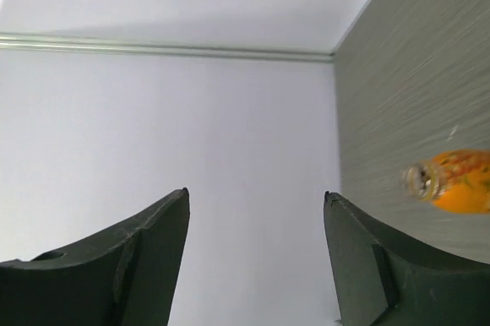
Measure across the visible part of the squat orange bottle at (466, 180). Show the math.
Real size ~ 6.1 cm
Edges: (466, 149), (466, 212)
Size in the image = 212 - 149 = 63 px
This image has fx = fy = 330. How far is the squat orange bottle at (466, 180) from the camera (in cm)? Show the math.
Depth = focal length * real size / size in the image = 330 * 6.1 / 63 = 32.0 cm
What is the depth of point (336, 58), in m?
0.889
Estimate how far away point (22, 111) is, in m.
0.849
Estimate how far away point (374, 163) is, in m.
0.650
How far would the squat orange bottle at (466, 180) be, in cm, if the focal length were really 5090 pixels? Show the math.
Depth = focal length * real size / size in the image = 5090 * 6.1 / 63 = 492.8 cm
